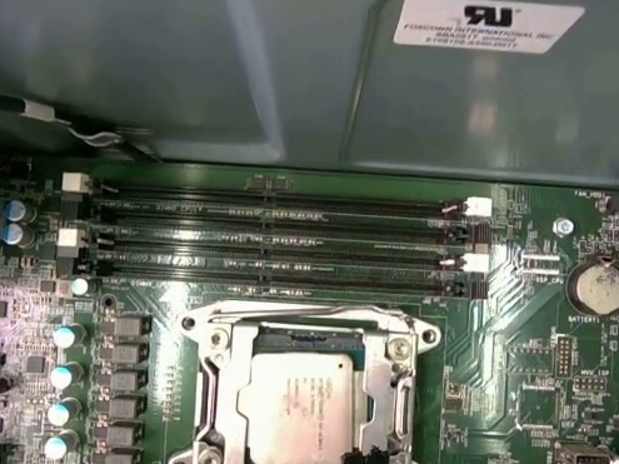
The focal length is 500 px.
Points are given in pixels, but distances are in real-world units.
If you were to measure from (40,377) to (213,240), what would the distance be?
0.086m

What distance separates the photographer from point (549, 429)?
188 millimetres

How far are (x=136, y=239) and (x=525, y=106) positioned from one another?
0.472 ft

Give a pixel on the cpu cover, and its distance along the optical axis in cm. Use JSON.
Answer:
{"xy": [402, 389], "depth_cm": 18.3}

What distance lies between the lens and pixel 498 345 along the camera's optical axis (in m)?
0.191

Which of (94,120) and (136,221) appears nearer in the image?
(94,120)

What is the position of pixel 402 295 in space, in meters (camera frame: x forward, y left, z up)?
(0.193, -0.036, -0.025)

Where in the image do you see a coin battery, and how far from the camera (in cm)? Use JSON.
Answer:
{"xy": [597, 288], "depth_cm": 18.7}

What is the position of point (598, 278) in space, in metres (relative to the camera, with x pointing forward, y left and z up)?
(0.188, -0.113, -0.018)

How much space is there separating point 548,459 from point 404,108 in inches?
5.94

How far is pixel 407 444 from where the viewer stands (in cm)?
18.2

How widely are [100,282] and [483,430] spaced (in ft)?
0.529

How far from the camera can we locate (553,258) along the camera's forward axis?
194 millimetres

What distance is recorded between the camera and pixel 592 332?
0.191 meters

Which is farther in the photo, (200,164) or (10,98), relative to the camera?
(200,164)

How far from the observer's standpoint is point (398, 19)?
90 mm

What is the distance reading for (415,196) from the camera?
0.639ft

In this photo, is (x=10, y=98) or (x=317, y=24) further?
(x=10, y=98)

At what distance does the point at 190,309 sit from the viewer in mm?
193
